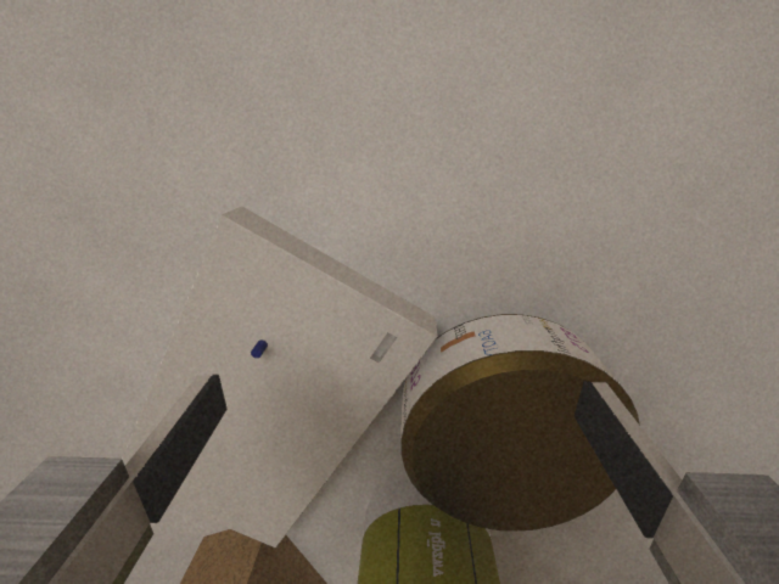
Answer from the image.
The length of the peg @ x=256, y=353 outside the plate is 0.6 centimetres.
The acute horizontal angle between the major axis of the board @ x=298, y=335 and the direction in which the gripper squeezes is 59 degrees.
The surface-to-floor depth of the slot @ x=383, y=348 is 0.4 centimetres.
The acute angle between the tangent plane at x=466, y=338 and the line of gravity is 0 degrees.
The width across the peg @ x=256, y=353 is 0.4 centimetres.
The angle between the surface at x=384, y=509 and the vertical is 1 degree.
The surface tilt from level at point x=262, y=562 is 89 degrees.
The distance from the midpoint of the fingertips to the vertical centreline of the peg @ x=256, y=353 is 5.4 centimetres.
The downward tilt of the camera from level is 67 degrees.
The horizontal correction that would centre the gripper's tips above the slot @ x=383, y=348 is 1.3 centimetres.
